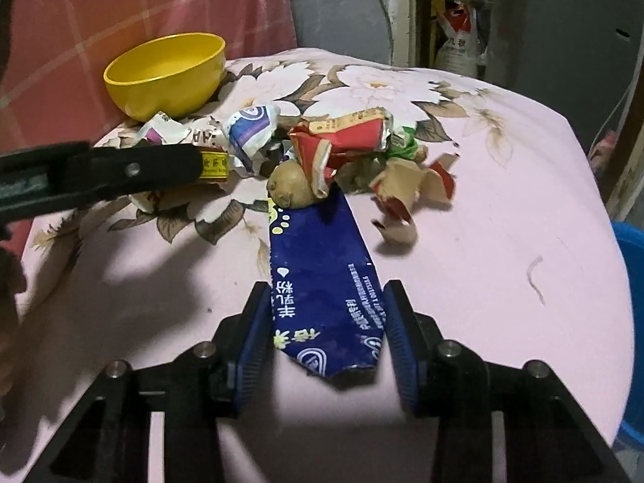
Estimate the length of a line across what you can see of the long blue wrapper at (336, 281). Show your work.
True size ≈ 4.3 cm
Edge pixels: (272, 285), (377, 279)
Apparent size = sqrt((377 - 272)^2 + (285 - 279)^2) = 105 px
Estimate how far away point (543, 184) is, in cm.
15.2
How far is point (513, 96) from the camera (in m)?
0.24
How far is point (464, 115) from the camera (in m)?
0.20
